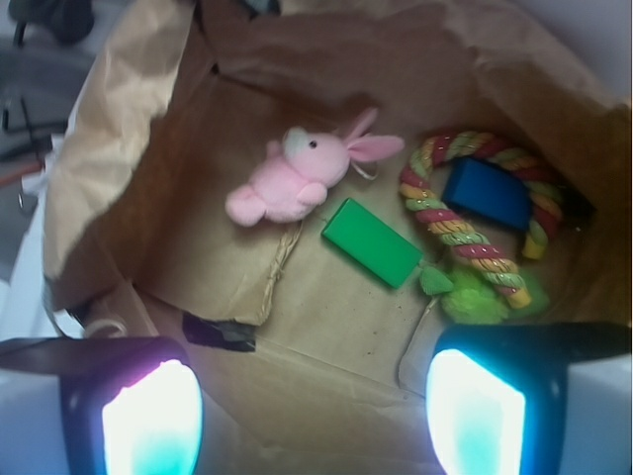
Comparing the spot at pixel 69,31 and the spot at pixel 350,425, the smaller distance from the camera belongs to the spot at pixel 350,425.
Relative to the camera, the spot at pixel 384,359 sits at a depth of 227 mm.
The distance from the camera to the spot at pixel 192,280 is 220 mm.
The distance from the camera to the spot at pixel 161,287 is 220 mm.
